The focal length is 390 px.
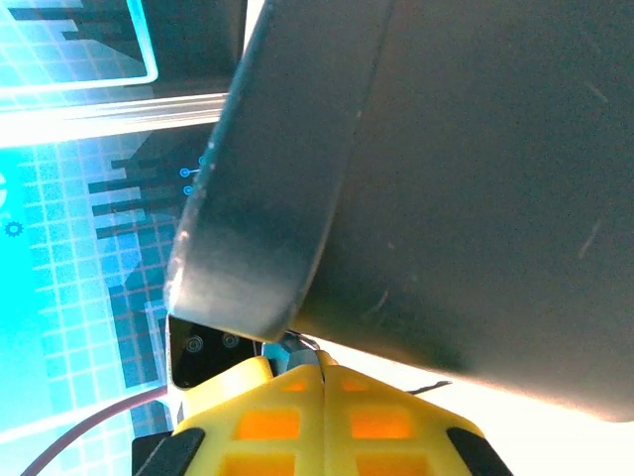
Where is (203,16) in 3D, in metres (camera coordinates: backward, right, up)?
(-0.571, -0.171, 0.335)

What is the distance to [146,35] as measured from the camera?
1.891ft

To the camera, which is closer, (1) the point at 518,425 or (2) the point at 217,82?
(1) the point at 518,425

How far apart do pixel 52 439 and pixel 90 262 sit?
28.5 centimetres

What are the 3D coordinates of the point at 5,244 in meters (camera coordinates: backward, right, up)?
(-0.645, -0.527, -0.004)

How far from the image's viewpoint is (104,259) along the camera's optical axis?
0.677 meters

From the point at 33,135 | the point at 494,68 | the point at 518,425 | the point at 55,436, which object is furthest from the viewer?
the point at 33,135

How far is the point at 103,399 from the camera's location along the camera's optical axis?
2.080ft

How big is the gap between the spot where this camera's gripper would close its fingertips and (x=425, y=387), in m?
0.190

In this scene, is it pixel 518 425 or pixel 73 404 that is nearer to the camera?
pixel 518 425

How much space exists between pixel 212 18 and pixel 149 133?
26.2 cm

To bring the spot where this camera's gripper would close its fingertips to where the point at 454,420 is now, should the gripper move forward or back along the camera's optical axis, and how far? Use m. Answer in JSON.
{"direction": "back", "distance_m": 0.028}

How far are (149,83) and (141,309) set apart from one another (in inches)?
15.64

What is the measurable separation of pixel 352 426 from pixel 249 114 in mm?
52

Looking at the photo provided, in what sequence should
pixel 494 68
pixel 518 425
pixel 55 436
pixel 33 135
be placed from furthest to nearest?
pixel 33 135
pixel 55 436
pixel 518 425
pixel 494 68

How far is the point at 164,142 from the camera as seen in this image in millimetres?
741

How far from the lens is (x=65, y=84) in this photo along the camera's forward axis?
62.6 cm

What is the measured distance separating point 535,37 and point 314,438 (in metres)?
0.069

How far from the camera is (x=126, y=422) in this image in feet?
2.080

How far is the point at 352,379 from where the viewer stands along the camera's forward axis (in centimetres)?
8.2

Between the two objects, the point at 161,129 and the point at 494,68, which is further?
the point at 161,129

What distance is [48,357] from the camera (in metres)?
0.627

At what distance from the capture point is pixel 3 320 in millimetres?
623

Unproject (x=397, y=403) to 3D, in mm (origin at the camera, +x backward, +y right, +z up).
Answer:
(-71, 15, -30)

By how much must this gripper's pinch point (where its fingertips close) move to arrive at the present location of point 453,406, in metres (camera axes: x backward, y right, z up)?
(-0.135, 0.078, -0.062)

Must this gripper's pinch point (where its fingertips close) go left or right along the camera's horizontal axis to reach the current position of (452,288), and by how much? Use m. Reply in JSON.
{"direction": "right", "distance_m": 0.021}

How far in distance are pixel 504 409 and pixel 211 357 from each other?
14.4 cm
